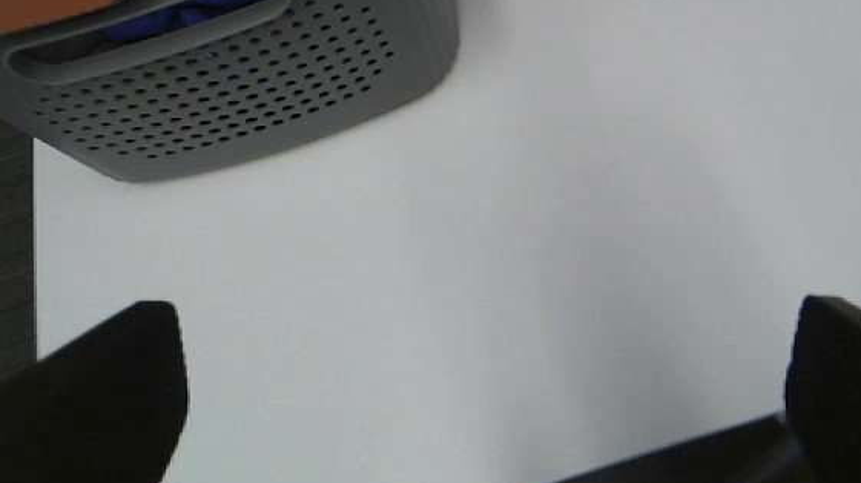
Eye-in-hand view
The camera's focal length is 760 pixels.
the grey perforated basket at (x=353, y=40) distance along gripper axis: 27.2 cm
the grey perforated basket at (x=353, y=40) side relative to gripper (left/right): left
